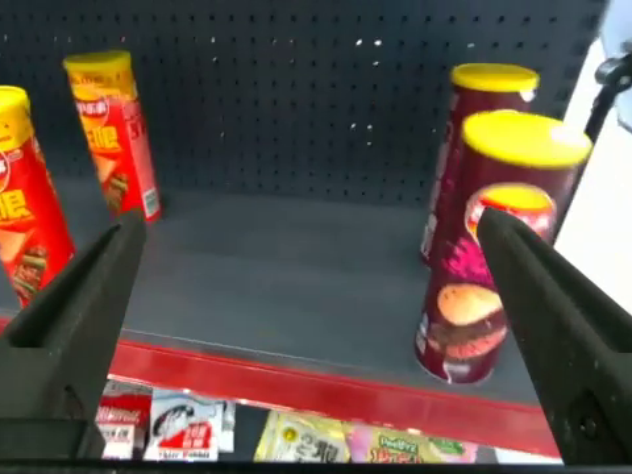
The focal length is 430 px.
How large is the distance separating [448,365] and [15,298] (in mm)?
435

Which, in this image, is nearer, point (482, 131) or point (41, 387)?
point (41, 387)

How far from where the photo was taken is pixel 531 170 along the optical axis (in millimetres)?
257

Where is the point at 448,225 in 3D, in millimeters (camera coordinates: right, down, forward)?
(90, -8, 308)

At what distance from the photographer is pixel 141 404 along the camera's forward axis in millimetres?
752

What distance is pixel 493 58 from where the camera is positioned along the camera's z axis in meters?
0.513

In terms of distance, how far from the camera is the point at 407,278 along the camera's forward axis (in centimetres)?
48.6

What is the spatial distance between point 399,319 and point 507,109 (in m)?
0.210

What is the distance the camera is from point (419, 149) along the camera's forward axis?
57.3cm

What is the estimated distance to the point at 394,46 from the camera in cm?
51.7

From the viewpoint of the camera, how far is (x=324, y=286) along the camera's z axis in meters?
0.468

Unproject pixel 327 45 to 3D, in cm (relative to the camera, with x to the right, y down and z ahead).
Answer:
(1.3, -23.2, 52.7)

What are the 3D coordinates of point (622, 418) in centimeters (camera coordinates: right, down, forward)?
(4.9, 2.9, 7.5)

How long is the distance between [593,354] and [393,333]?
339 mm

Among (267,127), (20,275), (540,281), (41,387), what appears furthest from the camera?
(267,127)

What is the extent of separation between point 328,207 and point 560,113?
11.67 inches

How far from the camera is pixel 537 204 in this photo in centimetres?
26.9

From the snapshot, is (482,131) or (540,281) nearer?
(540,281)

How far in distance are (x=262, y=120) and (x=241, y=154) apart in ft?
0.200

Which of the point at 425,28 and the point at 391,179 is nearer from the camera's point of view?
the point at 425,28

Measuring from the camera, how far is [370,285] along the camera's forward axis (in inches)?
18.67

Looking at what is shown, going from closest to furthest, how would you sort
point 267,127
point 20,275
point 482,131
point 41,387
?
point 41,387 → point 482,131 → point 20,275 → point 267,127

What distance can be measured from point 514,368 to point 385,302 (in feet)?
0.414
